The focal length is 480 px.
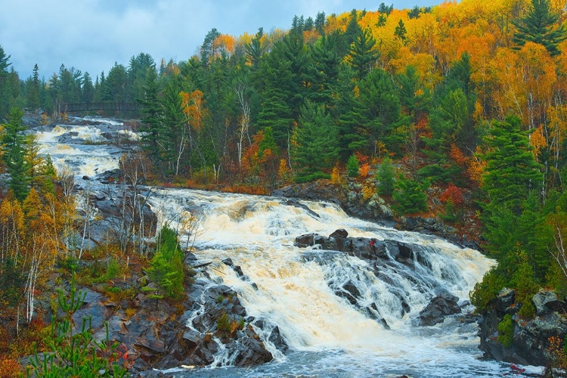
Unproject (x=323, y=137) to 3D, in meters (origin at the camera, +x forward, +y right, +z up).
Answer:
(53.72, 4.50, 5.68)

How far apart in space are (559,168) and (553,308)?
2815 centimetres

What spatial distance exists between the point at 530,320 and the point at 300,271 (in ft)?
42.3

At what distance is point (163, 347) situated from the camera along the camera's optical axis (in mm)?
20797

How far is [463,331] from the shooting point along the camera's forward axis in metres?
24.5

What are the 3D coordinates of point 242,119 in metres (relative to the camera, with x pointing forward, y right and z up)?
(64.12, -5.47, 9.19)

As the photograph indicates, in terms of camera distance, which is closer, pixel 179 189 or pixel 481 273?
pixel 481 273

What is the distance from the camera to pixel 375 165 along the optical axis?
5406 cm

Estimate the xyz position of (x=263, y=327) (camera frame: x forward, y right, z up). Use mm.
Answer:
(22562, -936, -6485)

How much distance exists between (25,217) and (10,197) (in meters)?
3.73

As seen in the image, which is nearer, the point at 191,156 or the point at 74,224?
the point at 74,224

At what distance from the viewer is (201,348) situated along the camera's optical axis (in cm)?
2081

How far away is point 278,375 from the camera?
19.0 meters

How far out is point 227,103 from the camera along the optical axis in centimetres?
6462

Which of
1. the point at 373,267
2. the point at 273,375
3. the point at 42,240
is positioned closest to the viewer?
the point at 273,375

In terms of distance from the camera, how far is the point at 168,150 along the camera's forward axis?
5962 cm

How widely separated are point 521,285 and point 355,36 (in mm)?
55284

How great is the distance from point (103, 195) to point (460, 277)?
28322 millimetres

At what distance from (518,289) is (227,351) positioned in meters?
13.0

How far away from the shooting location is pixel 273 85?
6328 cm

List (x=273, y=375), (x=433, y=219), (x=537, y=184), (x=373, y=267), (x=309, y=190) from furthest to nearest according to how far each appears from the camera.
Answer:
(x=309, y=190)
(x=433, y=219)
(x=537, y=184)
(x=373, y=267)
(x=273, y=375)

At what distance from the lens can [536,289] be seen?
20562 millimetres

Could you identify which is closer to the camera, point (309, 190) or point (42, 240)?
point (42, 240)
